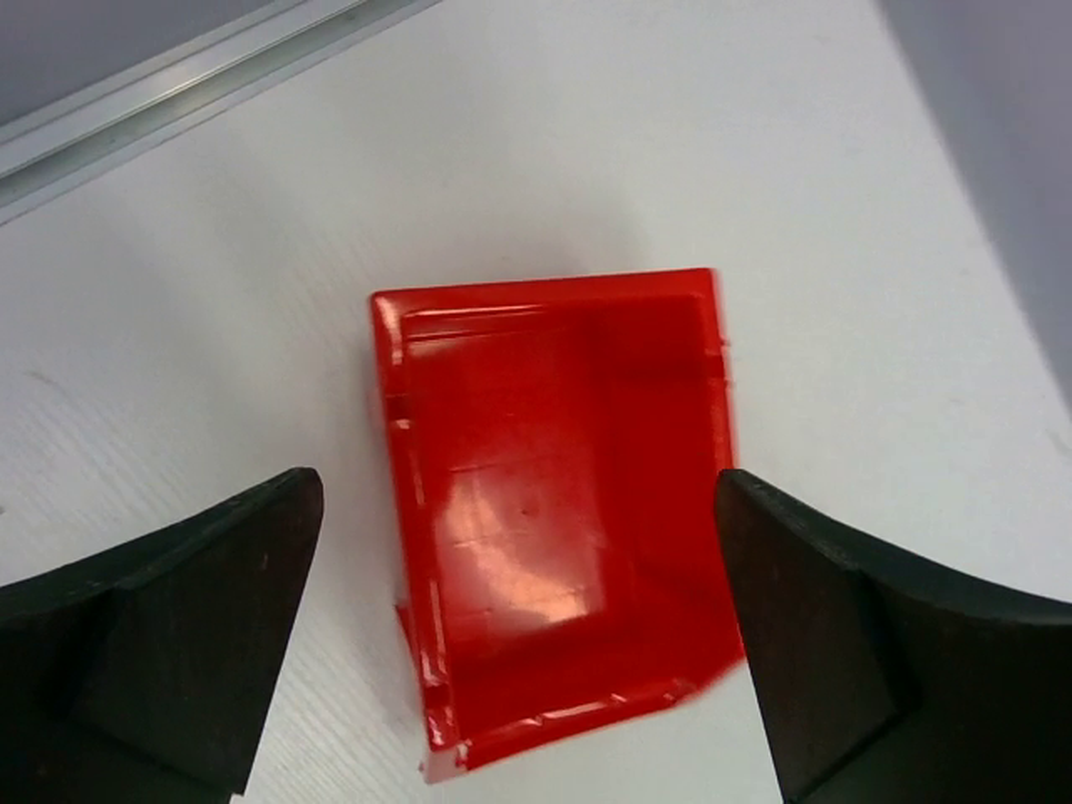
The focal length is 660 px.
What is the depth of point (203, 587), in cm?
9.8
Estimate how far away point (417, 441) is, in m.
0.270
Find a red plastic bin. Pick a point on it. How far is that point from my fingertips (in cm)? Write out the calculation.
Where the fingertips would meet: pixel (510, 515), depth ≈ 14.8 cm
Red plastic bin: pixel (556, 409), depth ≈ 29.2 cm
Forward = object depth − fingertip depth = 29.2 − 14.8 = 14.4 cm
Right of the fingertips ≈ 1.3 cm
Down from the fingertips ≈ -2.3 cm
Total distance = √(forward² + right² + down²) = √(14.4² + 1.3² + (-2.3)²) = 14.6 cm
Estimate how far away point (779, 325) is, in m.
0.337
